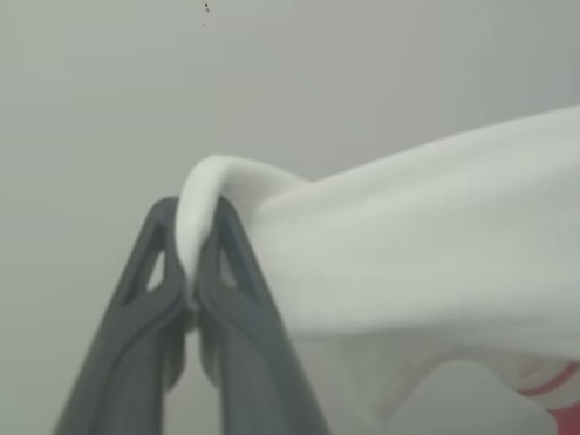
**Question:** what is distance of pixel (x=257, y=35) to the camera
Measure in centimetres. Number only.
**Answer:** 60.1

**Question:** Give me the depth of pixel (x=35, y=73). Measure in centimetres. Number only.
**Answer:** 55.9

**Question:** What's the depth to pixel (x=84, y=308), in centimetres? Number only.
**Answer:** 63.0

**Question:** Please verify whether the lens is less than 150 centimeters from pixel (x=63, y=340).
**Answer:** Yep

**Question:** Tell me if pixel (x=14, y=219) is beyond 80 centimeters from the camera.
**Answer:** Nope

